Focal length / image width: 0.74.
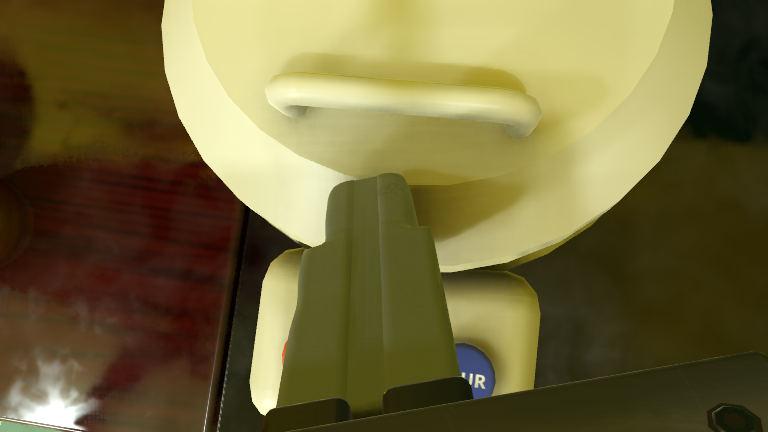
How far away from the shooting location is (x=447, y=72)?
0.153 m

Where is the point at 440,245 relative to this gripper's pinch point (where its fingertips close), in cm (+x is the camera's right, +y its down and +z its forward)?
(1.7, 0.6, 0.7)

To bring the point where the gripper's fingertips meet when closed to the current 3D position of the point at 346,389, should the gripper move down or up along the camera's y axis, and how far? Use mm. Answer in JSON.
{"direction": "down", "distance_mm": 24}

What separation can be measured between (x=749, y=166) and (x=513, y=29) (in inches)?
14.64

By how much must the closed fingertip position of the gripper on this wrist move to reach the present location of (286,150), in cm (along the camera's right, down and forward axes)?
(-2.5, -2.0, 0.2)

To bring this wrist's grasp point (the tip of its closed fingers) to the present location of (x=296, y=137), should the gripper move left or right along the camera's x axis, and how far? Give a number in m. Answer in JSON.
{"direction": "left", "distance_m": 0.022}

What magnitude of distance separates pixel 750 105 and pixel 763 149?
0.115ft

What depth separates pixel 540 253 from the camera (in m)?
0.200

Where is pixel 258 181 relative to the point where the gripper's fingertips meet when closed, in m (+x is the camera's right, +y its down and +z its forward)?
(-0.035, -0.012, 0.013)

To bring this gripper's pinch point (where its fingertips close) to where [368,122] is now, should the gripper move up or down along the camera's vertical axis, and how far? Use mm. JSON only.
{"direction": "up", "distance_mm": 27}

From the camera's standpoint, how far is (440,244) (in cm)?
16.0

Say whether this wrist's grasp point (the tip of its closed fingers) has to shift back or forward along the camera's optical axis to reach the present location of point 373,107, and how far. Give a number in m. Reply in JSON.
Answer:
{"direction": "back", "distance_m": 0.021}

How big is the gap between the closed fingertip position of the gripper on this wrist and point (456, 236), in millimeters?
22

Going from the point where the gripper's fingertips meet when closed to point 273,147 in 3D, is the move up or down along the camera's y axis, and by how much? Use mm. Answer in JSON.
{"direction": "up", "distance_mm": 21}

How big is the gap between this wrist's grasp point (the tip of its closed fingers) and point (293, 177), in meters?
0.027

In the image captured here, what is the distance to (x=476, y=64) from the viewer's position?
0.153 meters

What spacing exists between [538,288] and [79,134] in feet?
1.321

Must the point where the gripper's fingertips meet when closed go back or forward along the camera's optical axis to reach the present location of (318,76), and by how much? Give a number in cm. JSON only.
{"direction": "back", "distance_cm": 2.1}

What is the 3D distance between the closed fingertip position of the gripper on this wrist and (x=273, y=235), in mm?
326

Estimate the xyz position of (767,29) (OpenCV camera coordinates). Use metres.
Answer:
(0.296, -0.144, 0.444)
